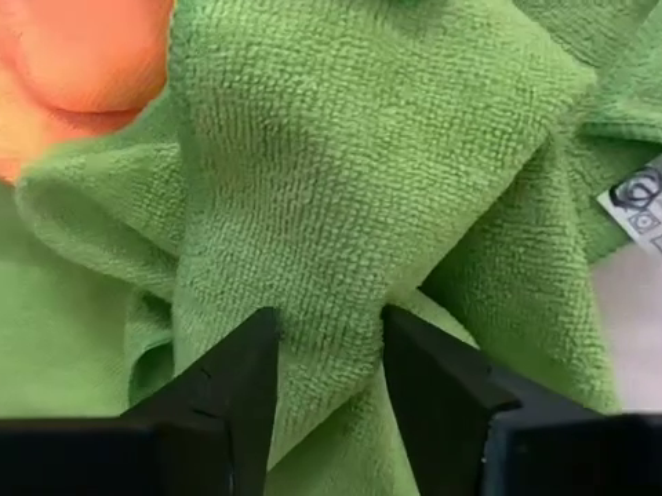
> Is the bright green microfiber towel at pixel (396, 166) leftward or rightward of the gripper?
right
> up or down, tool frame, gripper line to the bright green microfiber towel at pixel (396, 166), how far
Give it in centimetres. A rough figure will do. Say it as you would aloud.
up: four centimetres
